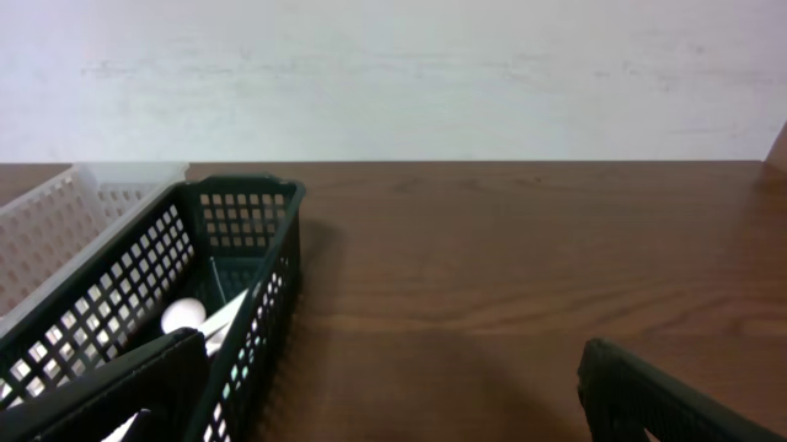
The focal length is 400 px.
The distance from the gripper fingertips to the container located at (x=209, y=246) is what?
35.3 cm in a straight line.
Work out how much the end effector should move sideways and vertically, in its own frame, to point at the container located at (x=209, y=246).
Go 18.2 cm to the left and 11.8 cm down.
